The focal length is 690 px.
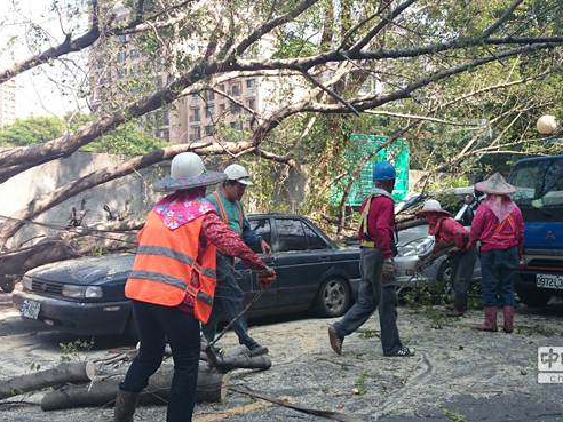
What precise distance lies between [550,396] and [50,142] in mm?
8201

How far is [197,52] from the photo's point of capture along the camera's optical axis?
34.0 ft

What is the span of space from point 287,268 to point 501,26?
169 inches

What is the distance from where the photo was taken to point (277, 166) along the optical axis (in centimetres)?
1292

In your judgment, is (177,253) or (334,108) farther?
(334,108)

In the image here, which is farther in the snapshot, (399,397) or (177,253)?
(399,397)

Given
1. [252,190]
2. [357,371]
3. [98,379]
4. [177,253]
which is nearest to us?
[177,253]

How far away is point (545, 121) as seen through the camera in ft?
45.1

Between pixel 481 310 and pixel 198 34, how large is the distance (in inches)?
223

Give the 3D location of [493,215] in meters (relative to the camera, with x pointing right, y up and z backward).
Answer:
(2.43, -0.05, -7.77)

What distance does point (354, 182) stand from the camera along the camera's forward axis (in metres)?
12.8

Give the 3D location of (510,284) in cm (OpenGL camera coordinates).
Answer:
(262, -84, -773)

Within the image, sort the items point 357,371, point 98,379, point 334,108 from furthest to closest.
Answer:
point 334,108, point 357,371, point 98,379

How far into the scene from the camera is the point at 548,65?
11.9m

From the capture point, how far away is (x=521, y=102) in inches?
558

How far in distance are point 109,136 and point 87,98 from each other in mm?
675

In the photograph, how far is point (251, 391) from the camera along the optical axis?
17.2ft

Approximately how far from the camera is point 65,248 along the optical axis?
1001 cm

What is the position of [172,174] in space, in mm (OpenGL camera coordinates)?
(-673, 226, -4290)

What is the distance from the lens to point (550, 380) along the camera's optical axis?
5752mm

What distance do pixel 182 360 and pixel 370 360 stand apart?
2879mm

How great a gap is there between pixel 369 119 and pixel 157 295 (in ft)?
30.5

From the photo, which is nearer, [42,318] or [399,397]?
[399,397]
